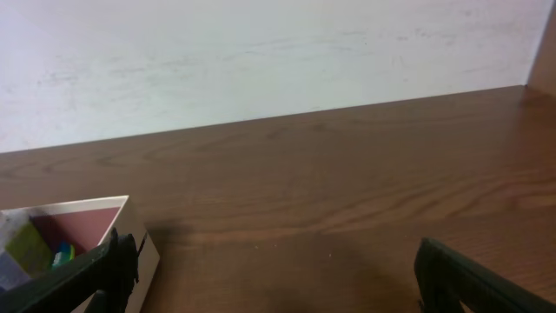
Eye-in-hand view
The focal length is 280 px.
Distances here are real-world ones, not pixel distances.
What's the as-the-crow-flies distance from point [143, 167] to point [539, 213]? 56.5 cm.
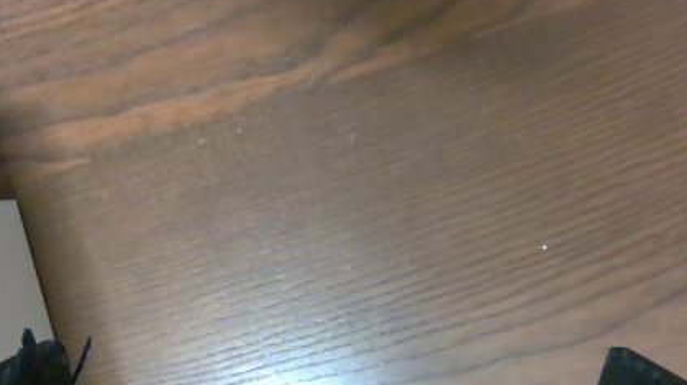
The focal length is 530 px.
What's the as-the-crow-flies distance from point [192, 236] to point [628, 284]? 23.1 cm.
